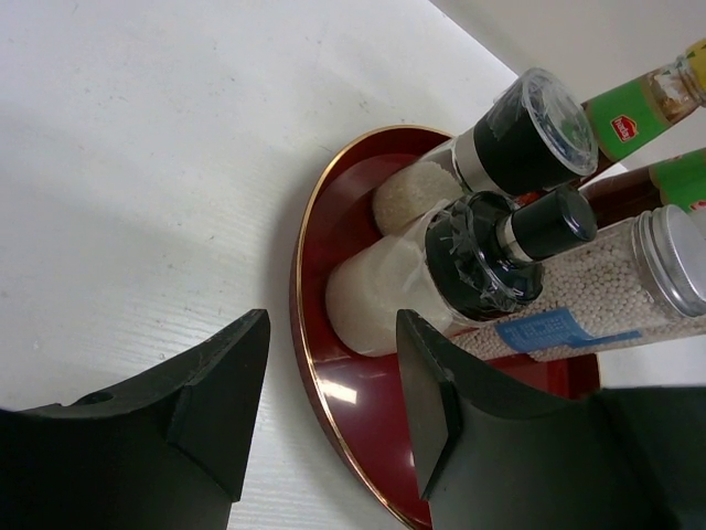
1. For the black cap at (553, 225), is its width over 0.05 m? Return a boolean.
false
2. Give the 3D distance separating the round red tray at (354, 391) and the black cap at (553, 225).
0.147 m
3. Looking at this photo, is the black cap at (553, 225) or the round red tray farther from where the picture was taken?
the round red tray
